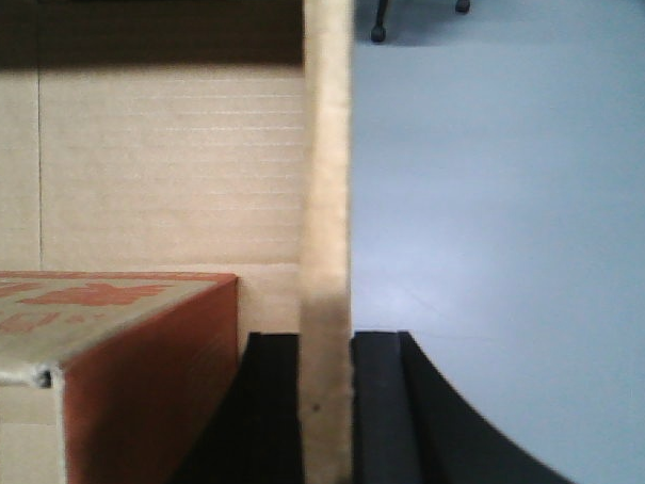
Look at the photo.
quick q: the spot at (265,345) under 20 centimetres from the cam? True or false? True.
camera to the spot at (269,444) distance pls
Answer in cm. Roughly 8.0 centimetres.
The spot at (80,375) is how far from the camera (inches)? Looks like 5.3 inches.
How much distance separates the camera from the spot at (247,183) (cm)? The spot at (247,183) sits about 26.2 centimetres away.
